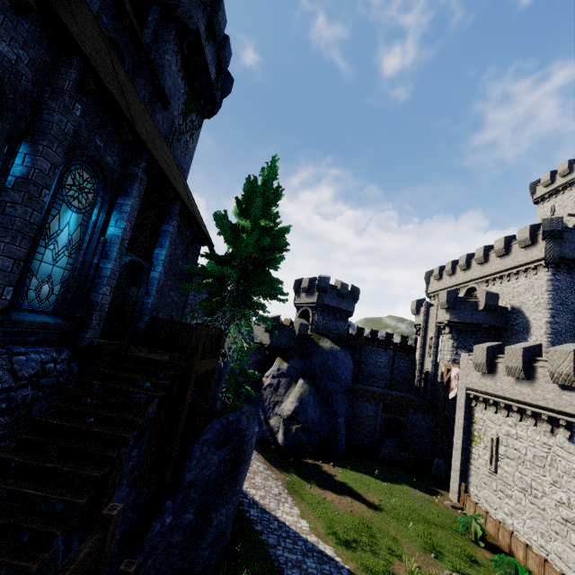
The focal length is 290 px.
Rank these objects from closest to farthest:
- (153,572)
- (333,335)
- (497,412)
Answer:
(153,572), (497,412), (333,335)

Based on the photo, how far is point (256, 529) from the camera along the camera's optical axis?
14117 millimetres

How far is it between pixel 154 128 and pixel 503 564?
26.0m

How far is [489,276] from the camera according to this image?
31.2m

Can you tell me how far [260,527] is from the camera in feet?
46.9

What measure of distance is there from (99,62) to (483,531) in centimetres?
2755

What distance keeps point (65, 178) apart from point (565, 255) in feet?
109

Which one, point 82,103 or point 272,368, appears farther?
point 272,368

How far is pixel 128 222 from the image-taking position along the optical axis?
843 cm

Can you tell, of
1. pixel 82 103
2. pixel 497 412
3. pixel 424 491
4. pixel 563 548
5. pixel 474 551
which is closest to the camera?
pixel 82 103

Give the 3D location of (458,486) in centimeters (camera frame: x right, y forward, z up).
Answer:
(1244, 2089, -1446)

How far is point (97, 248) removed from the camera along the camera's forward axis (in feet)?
26.1

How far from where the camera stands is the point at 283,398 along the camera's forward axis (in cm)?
2781

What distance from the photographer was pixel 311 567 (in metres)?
12.4

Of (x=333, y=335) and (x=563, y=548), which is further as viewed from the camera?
(x=333, y=335)

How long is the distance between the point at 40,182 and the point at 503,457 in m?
25.7

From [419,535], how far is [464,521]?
127 inches

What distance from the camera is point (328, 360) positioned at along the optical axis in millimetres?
30453

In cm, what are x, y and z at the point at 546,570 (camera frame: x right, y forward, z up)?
(1283, 1423, -1399)

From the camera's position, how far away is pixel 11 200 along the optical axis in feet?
16.9

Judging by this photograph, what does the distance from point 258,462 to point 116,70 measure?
22.0 m

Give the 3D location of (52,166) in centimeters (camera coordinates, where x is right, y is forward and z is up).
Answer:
(-457, 559, 235)

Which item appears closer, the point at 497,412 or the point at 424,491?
the point at 497,412
